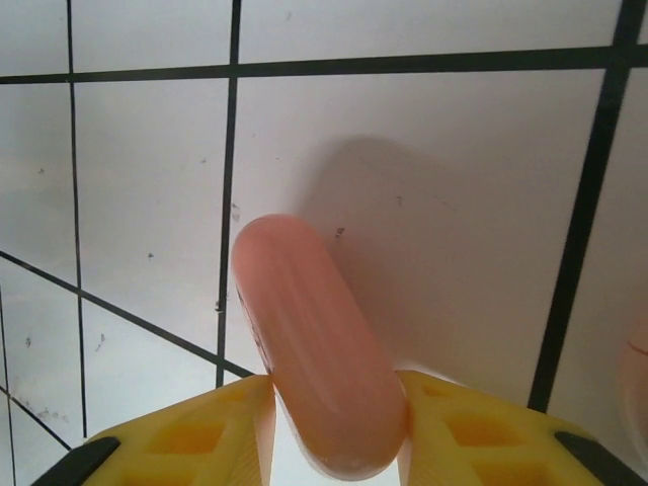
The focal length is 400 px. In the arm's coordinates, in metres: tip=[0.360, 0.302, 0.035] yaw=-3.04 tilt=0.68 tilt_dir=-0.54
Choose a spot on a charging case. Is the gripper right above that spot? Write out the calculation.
Charging case: pixel (315, 335)
Going straight down, the gripper lands at: (332, 394)
Gap right in the image: about 0.002 m
Gap up in the image: about 0.017 m
Image right, in the arm's axes = (cos(yaw), sin(yaw)) = (cos(-3.04), sin(-3.04)) = (-0.995, -0.101)
Image up, in the arm's axes = (-sin(yaw), cos(yaw)) = (0.101, -0.995)
Move = gap right * image right + gap up * image up = 0.002 * (-0.995, -0.101) + 0.017 * (0.101, -0.995) = (0.000, -0.017) m
Goal = tip + move = (0.360, 0.302) + (0.000, -0.017) = (0.360, 0.285) m
Distance to move = sqrt(0.000^2 + (-0.017)^2) = 0.017 m
Lined up (within 0.02 m)? 0.017 < 0.02, so yes
